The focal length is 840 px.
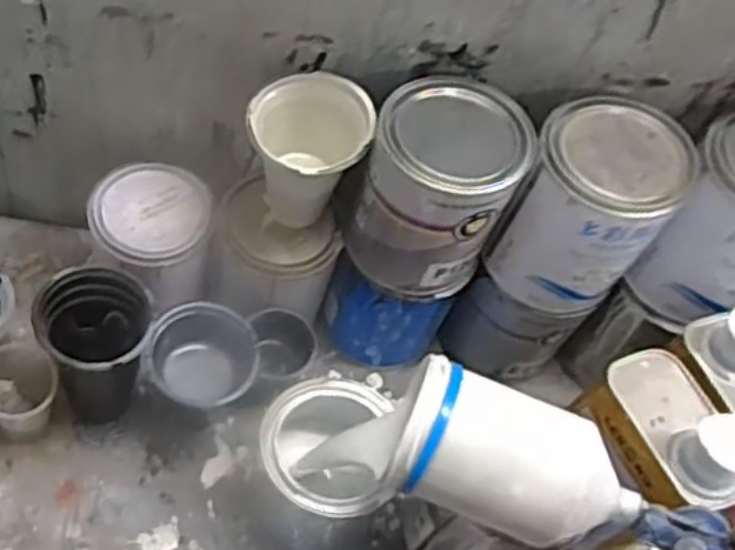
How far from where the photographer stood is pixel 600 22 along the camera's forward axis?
65.4cm

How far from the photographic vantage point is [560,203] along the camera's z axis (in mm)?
633

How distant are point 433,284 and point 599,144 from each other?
0.151m

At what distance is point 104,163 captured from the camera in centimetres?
77.1

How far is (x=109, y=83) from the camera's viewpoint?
70.4 centimetres

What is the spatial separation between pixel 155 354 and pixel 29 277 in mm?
207

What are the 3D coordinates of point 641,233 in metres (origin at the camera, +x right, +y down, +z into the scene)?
(0.183, -0.026, 0.658)

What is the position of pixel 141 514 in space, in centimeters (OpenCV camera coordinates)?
(-19.5, 20.7, 68.7)

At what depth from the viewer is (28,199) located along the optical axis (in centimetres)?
81.3

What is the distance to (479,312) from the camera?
30.60 inches

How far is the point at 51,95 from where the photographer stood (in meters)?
0.706

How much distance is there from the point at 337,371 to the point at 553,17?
1.158 feet

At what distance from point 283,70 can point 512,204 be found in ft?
0.663

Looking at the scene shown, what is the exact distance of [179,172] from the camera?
74.1 cm

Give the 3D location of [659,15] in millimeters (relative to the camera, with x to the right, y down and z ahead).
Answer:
(188, -173, 653)

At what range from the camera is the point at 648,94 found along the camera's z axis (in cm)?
70.5

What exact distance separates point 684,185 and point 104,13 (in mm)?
443
